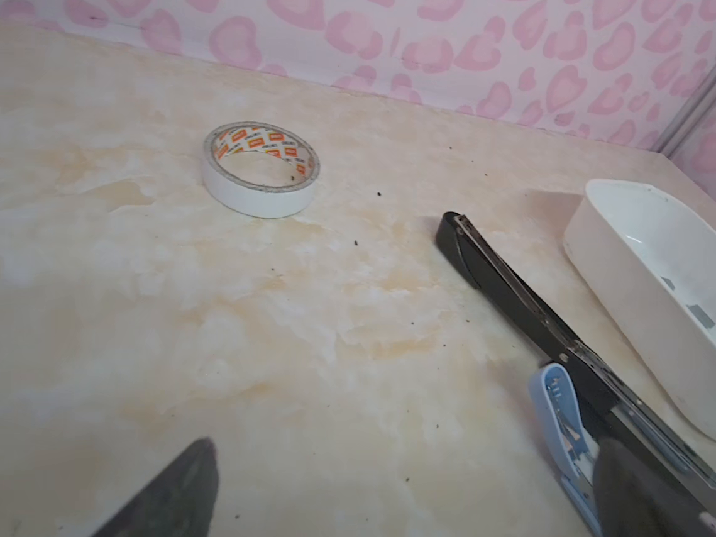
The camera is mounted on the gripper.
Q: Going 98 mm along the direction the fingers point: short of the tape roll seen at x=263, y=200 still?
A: yep
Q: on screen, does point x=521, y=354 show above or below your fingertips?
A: above
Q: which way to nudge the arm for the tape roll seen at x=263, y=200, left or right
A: left
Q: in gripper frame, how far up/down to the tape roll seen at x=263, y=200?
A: 42 mm down
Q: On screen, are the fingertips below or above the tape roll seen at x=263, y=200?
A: below
